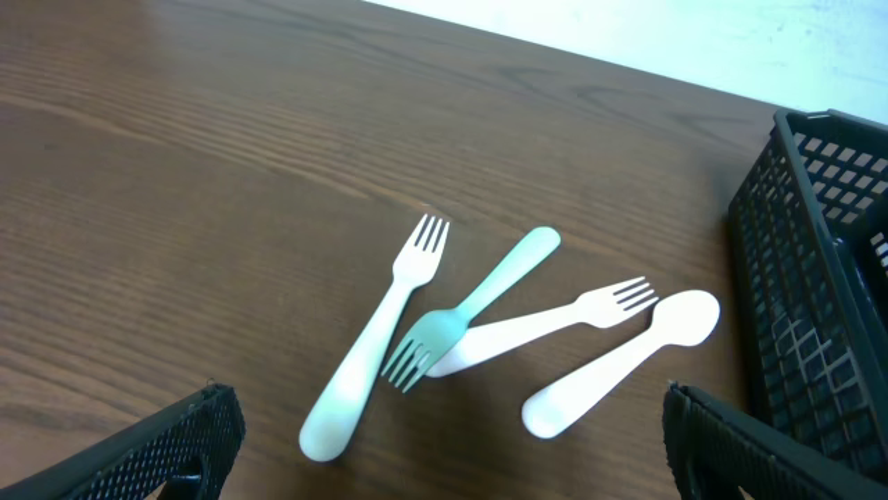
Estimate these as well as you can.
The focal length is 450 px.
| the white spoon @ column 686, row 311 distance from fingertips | 24.6 centimetres |
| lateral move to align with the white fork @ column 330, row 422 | Left by 5.4 centimetres |
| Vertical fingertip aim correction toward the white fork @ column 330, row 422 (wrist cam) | Down |
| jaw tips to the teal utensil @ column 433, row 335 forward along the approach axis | 13.0 centimetres |
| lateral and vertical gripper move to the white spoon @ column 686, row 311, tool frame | Right by 15.4 centimetres, down by 8.9 centimetres |
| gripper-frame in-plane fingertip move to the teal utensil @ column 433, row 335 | Left by 0.7 centimetres, down by 7.8 centimetres |
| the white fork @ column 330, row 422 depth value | 21.2 centimetres |
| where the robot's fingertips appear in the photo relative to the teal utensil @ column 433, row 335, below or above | Below |
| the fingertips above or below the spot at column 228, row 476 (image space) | Above |
